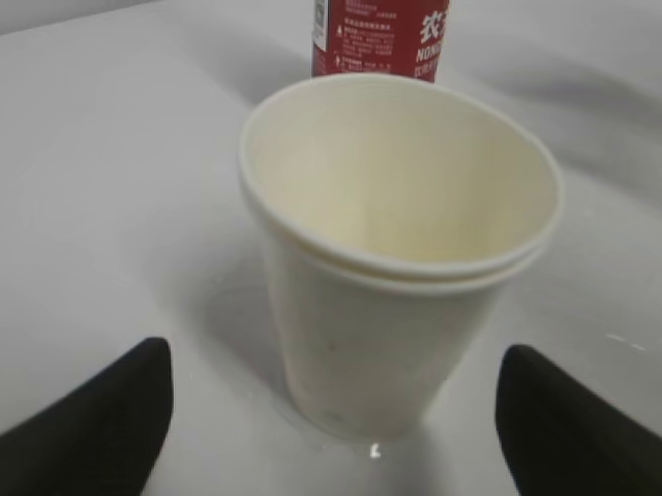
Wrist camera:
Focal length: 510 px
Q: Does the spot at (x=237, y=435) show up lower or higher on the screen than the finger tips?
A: The spot at (x=237, y=435) is lower in the photo.
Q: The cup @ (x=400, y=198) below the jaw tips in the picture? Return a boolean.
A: False.
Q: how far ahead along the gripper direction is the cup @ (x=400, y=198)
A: About 5.1cm along the axis.
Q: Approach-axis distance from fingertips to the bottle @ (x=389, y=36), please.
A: Roughly 13.0cm.
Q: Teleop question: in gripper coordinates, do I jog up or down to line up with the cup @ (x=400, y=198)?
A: Move up.
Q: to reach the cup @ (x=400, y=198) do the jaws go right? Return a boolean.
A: true
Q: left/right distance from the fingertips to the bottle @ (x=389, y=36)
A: My estimate is 2.1cm to the right.
